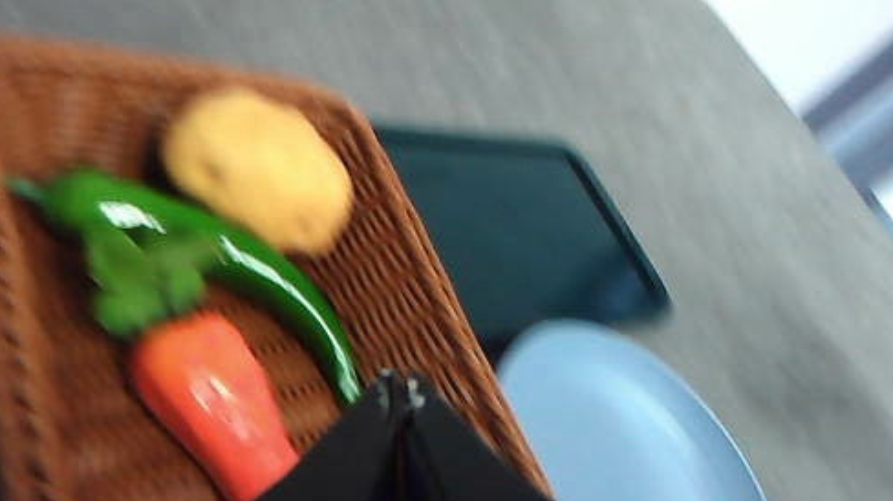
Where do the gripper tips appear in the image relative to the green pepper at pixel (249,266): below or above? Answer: In the image, the gripper tips are below the green pepper at pixel (249,266).
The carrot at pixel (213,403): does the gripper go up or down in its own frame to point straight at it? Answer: It's down in the gripper's frame.
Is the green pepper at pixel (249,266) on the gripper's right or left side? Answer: Left, judging by the image.
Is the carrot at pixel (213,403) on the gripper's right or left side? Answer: Left, judging by the image.
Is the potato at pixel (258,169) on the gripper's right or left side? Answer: Left, judging by the image.
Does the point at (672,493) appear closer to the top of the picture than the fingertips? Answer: No.
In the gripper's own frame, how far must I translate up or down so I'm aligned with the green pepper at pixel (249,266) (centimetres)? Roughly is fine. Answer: Shift 6 cm down.
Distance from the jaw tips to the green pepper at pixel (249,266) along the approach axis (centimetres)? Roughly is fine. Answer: 21 cm more.
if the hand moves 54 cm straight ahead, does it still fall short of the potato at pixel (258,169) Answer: No
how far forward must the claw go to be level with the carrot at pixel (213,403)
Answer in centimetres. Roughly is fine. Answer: About 14 cm along the axis.
